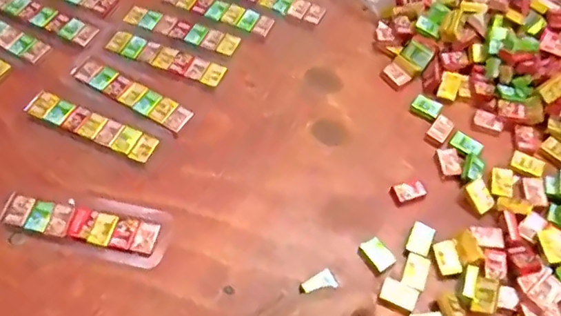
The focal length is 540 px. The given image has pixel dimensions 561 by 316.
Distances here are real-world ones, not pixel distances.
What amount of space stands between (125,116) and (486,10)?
0.352 metres

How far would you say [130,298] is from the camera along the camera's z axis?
0.384 meters

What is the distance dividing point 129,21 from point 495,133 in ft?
1.182

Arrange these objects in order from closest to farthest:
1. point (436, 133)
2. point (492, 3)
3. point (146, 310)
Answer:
point (146, 310) → point (436, 133) → point (492, 3)

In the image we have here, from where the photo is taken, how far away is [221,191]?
1.441ft

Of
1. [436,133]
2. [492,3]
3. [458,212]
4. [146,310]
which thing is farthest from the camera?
[492,3]

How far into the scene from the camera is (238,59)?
1.672 feet

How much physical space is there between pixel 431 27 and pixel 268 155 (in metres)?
0.201

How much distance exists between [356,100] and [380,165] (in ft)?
0.235

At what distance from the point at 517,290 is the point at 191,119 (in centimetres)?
29.4

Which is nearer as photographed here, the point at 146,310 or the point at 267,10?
the point at 146,310

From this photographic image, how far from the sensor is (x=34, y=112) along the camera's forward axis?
466mm

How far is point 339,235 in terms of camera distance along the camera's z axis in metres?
0.419

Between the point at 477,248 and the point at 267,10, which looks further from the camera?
the point at 267,10

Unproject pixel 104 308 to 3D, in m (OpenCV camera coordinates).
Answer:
(-0.125, 0.106, 0.380)

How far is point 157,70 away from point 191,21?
0.233ft

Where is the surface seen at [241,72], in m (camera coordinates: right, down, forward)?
(-0.036, -0.080, 0.500)

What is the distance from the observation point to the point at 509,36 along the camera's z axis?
1.603 feet

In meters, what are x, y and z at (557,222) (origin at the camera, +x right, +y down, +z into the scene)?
(0.218, 0.051, 0.422)

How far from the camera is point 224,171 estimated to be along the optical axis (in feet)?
1.467

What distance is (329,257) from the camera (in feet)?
1.346

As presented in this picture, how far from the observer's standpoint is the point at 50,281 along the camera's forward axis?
1.302 feet

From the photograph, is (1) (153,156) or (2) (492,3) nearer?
(1) (153,156)
